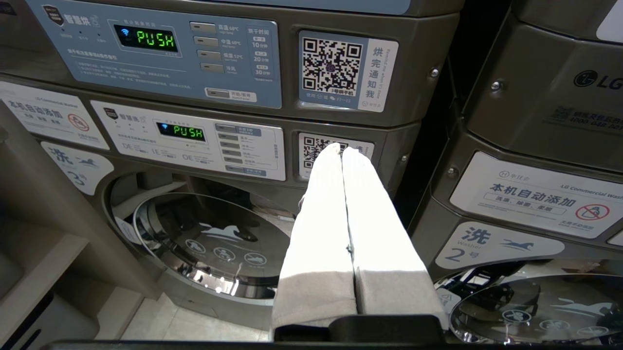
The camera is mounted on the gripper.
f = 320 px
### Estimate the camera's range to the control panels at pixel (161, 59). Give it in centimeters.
About 35.5 cm from the camera.

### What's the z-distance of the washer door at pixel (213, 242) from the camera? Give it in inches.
Looks like 28.2 in.

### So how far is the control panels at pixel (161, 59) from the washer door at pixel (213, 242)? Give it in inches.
18.1 in

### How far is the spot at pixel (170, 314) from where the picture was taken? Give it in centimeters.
Looks like 117.3 cm.

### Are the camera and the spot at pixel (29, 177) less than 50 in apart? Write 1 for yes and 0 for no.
1

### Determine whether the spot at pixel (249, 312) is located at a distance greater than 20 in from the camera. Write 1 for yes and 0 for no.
1

